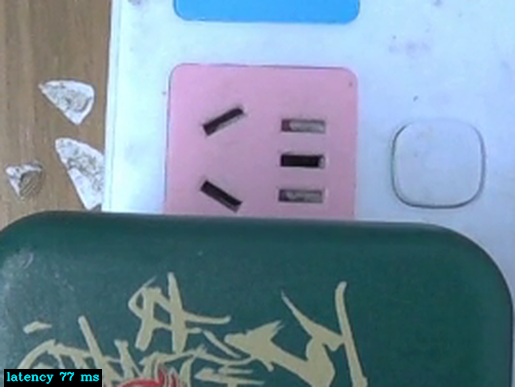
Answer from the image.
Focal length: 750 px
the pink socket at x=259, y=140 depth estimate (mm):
135
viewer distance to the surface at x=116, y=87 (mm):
137
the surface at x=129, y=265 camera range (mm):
75
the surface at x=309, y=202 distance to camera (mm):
134
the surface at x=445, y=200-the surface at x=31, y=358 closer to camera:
surface at x=31, y=358
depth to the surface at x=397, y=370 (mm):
73
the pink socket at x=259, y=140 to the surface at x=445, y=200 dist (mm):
34
